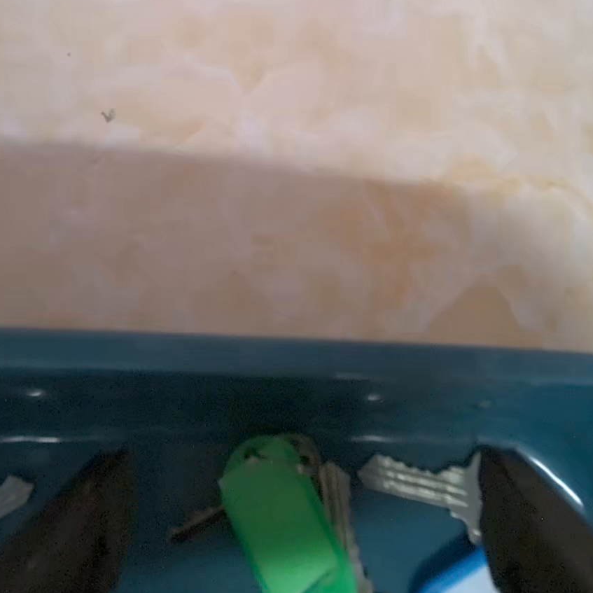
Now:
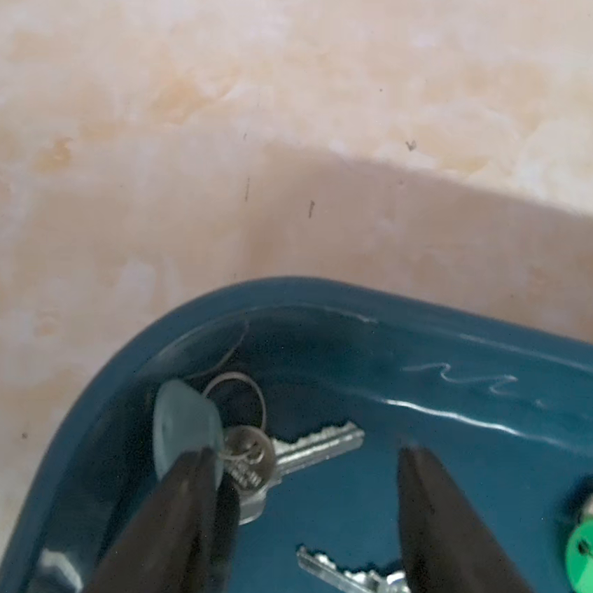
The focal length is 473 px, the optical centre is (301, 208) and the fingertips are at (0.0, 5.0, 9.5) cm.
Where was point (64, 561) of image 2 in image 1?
out of view
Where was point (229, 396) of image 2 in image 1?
out of view
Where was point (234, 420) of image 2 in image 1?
out of view
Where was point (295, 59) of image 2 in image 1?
out of view
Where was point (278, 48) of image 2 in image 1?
out of view
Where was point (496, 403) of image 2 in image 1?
[193, 410]
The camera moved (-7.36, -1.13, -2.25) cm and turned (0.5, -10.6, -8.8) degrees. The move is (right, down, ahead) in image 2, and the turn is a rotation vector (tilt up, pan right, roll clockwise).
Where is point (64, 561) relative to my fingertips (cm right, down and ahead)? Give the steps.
Match in image 1: out of view, so can't triangulate
Depth ≈ 9.8 cm
Right of the camera ≈ -5.0 cm
Down from the camera ≈ 6.9 cm
Offset = (right, down, depth) - fingertips = (-5.0, 6.9, 9.8) - (0.0, 5.0, 9.5) = (-5.0, 1.9, 0.3) cm
Would closing now pinch that exact spot? maybe
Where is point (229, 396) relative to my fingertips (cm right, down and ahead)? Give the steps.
Match in image 1: out of view, so can't triangulate
Depth ≈ 15.0 cm
Right of the camera ≈ -2.3 cm
Down from the camera ≈ 5.6 cm
Offset = (right, down, depth) - fingertips = (-2.3, 5.6, 15.0) - (0.0, 5.0, 9.5) = (-2.3, 0.6, 5.5) cm
Would closing now pinch that exact spot? no
